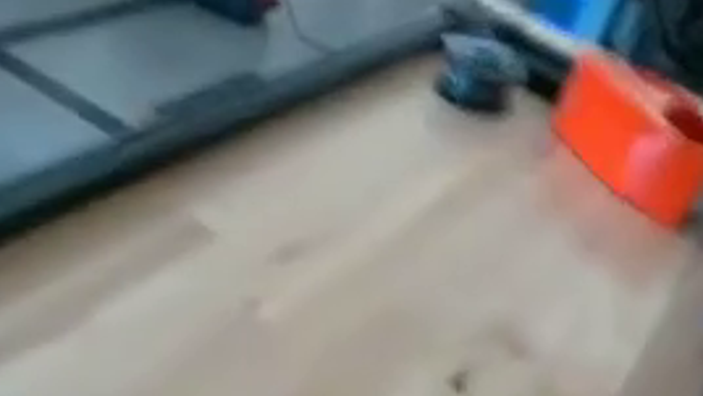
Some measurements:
- far object pixel (48, 38) vs pixel (347, 190): pixel (48, 38)
- pixel (119, 237) depth estimate: 44.0 centimeters
- lens-to-pixel (137, 140) distance: 48.7 centimeters
- point-to-point distance pixel (305, 200)–pixel (208, 69): 208.8 centimeters
